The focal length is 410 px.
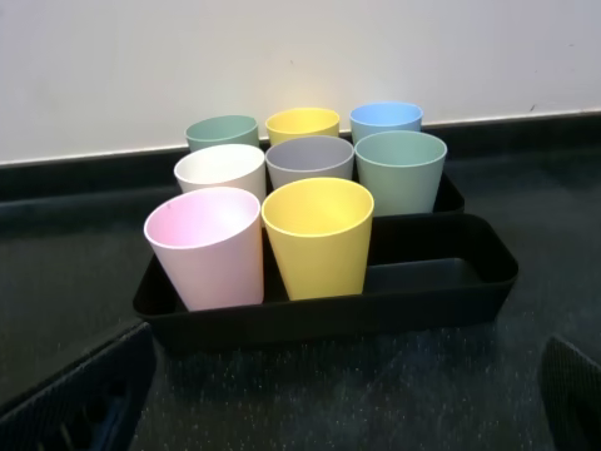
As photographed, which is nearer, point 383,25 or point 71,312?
point 71,312

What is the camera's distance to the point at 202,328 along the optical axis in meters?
0.290

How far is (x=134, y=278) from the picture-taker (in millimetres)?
392

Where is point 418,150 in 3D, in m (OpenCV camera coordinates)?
(0.120, -0.075, 0.402)

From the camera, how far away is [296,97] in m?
0.514

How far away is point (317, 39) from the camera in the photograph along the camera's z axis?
0.475m

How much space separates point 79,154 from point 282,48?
0.990ft

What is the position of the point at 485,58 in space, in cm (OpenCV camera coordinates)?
(22.7, -20.5, 48.2)

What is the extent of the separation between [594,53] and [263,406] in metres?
0.549

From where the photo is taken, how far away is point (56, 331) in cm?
34.1

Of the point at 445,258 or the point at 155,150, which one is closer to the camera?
the point at 445,258

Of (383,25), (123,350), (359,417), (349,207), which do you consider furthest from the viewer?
(383,25)

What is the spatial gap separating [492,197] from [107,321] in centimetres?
42.1

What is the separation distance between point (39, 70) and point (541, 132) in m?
0.637

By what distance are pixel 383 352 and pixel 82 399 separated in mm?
240

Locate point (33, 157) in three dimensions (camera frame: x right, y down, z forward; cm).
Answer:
(-35.0, -9.0, 55.4)

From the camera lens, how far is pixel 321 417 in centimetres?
24.8

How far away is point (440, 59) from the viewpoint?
0.484m

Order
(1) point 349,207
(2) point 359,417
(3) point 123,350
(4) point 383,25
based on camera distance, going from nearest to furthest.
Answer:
(3) point 123,350
(2) point 359,417
(1) point 349,207
(4) point 383,25

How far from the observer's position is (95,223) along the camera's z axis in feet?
1.619

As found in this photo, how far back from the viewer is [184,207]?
32.0 centimetres

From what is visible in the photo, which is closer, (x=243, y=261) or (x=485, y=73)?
(x=243, y=261)

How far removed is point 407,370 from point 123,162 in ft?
1.457
